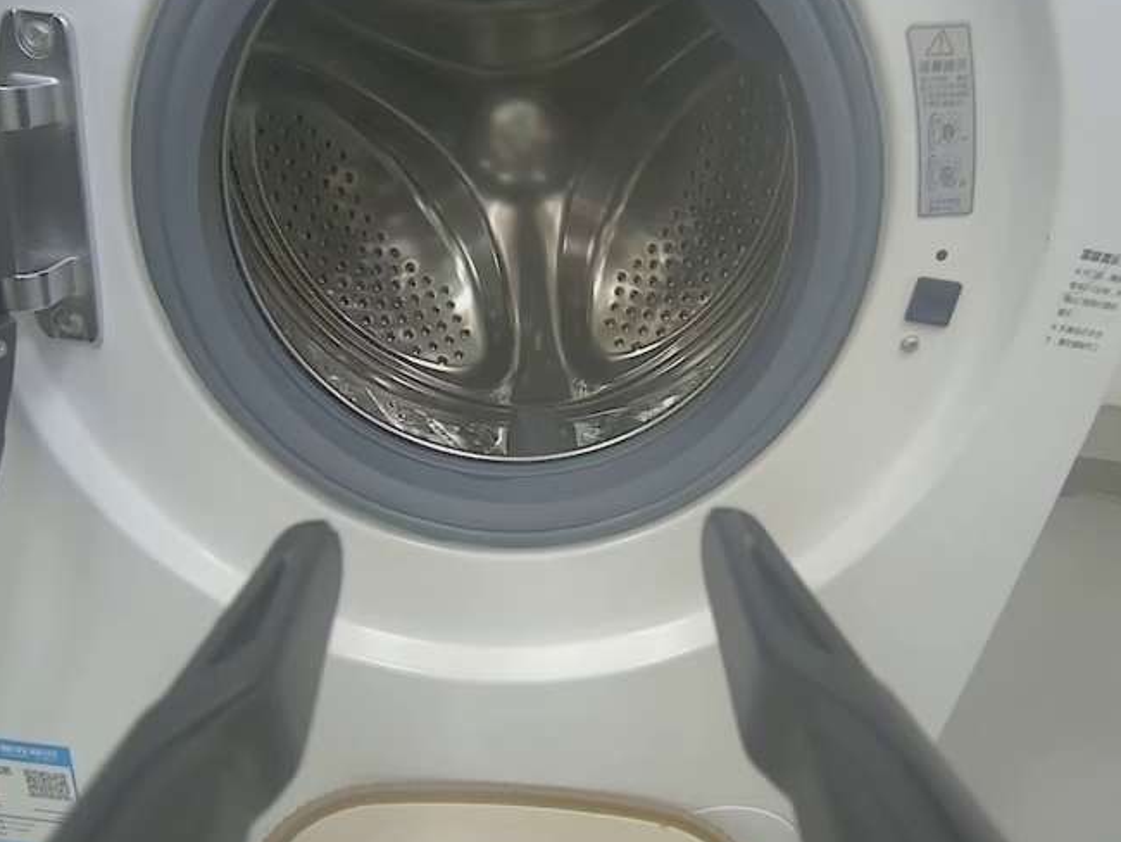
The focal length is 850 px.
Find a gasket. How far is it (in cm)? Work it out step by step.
Pixel: (200, 304)
Edge pixels: (130, 166), (885, 166)
Apparent span = 885 - 130 = 755 px
True span ≈ 33.0 cm
Distance = focal length * true span / apparent span = 850 * 33.0 / 755 = 37.2 cm
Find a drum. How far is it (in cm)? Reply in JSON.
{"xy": [511, 164], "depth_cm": 40.1}
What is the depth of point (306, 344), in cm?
42.3
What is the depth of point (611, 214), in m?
0.41
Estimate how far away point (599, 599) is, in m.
0.48
